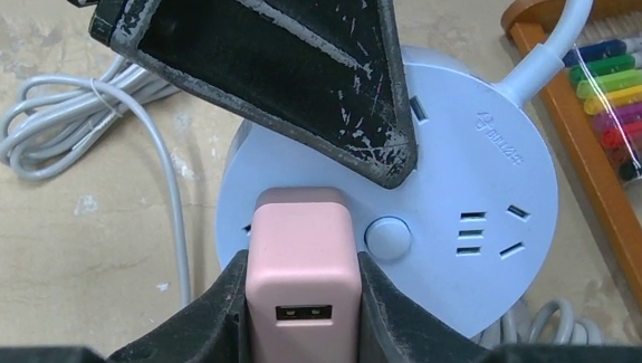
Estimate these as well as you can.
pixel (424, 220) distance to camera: 0.146m.
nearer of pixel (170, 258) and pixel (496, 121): Pixel (496, 121).
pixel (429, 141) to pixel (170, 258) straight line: 0.236m.
